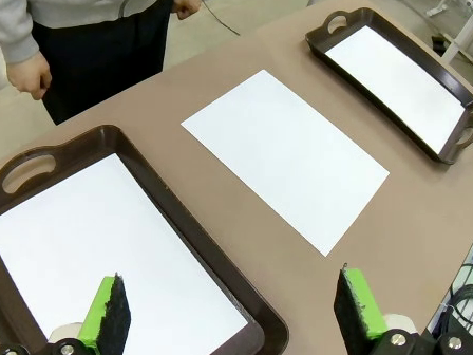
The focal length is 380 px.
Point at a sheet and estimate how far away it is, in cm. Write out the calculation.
Pixel: (278, 144)
Edges: (225, 94), (357, 215)
Apparent size = √((357 - 225)² + (215 - 94)²) = 179 px
Actual size ≈ 29.5 cm
Depth = focal length · actual size / apparent size = 380 · 29.5 / 179 = 62.6 cm
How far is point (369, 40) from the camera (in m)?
0.81
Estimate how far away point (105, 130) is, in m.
0.53
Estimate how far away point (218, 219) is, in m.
0.52
